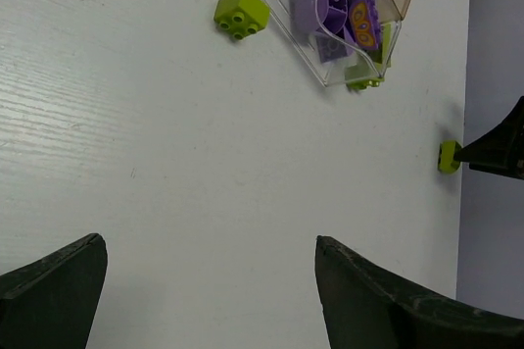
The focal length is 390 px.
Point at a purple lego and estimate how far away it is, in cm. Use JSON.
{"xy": [363, 13], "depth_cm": 36.5}
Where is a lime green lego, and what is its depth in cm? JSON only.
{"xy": [242, 15], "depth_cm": 30.0}
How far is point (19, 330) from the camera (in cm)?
8.8
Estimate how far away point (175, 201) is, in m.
0.296
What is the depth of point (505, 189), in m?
0.679
